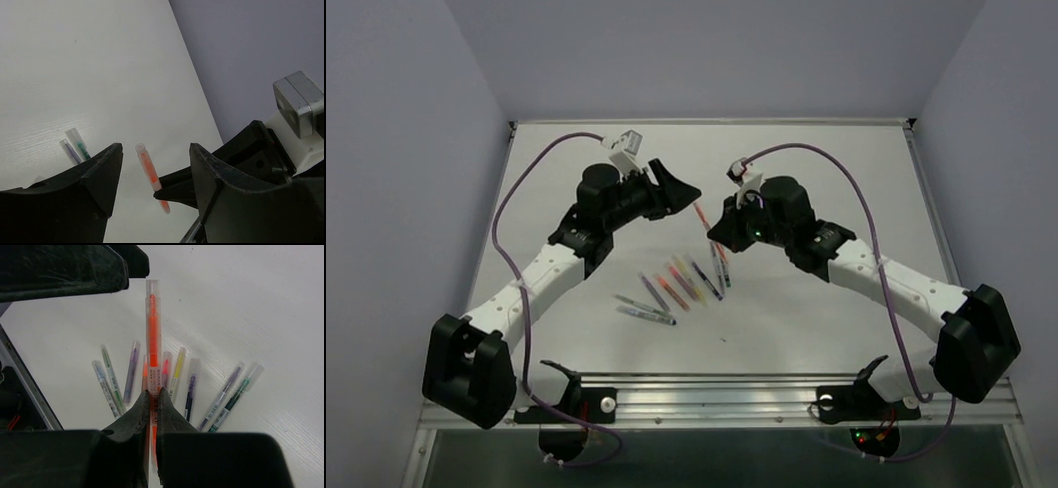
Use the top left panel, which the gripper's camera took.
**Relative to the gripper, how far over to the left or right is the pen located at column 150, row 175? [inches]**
0.3 in to the left

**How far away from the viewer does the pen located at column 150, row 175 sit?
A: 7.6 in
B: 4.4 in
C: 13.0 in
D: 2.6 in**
A

